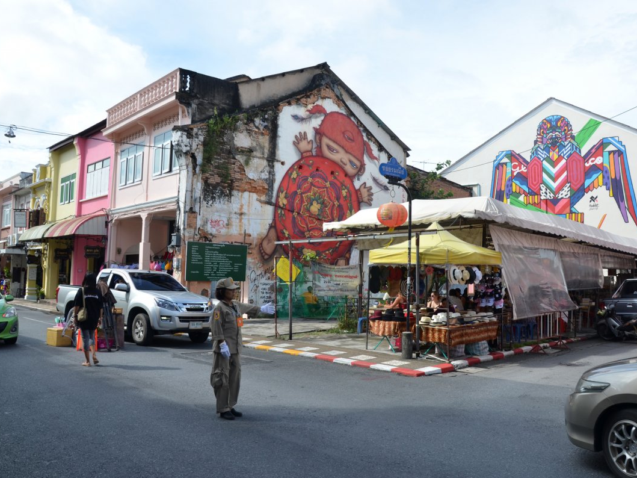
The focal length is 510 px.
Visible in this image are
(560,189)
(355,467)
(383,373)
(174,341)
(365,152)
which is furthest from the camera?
(560,189)

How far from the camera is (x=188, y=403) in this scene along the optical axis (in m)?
6.99

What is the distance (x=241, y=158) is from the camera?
20283mm

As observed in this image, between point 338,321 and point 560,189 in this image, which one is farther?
point 560,189

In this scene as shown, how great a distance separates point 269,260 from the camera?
67.9 feet

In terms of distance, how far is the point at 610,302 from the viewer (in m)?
15.3

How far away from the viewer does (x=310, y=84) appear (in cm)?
2307

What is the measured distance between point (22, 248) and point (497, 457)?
33.9 metres

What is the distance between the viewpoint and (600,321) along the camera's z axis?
50.5 feet

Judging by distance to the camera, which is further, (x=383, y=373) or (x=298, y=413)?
(x=383, y=373)

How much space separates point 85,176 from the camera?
86.9 ft

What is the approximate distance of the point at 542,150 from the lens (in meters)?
31.2

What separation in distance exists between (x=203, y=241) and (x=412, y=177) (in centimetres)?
1328

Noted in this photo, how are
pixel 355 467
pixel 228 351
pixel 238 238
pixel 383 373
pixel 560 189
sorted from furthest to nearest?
pixel 560 189 → pixel 238 238 → pixel 383 373 → pixel 228 351 → pixel 355 467

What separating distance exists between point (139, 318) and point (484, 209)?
29.0ft

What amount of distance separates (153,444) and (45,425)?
1.57 meters

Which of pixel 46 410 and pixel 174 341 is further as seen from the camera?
pixel 174 341

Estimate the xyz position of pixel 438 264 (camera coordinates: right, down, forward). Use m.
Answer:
(2.59, 0.55, 10.99)

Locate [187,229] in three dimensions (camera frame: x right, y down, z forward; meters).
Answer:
(-4.67, -0.36, 18.53)

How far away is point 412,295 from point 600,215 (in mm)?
20690

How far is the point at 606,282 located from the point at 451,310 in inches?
560

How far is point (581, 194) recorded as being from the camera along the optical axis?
2907 centimetres

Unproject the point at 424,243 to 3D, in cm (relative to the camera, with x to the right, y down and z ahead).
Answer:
(240, 10, 1157)
